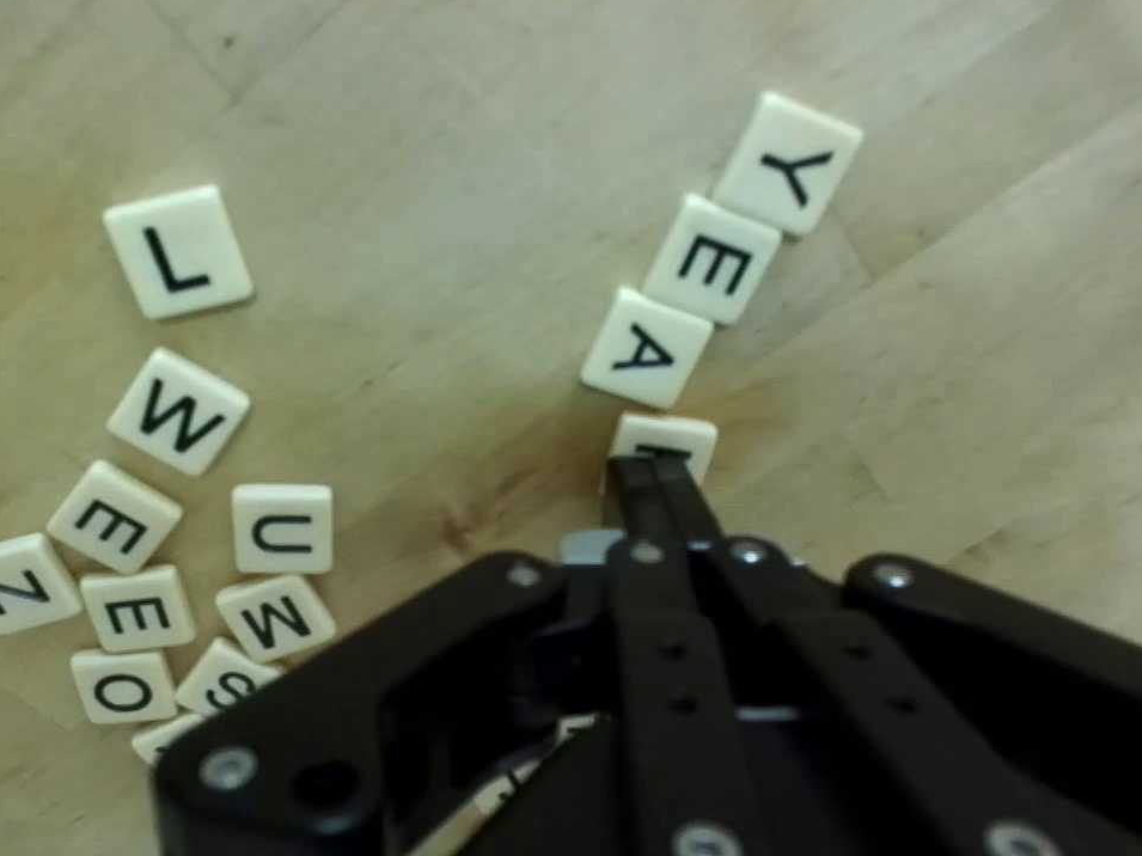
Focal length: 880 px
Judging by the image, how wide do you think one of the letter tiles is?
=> ~0.8 inches
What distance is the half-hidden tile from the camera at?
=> ~6.7 inches
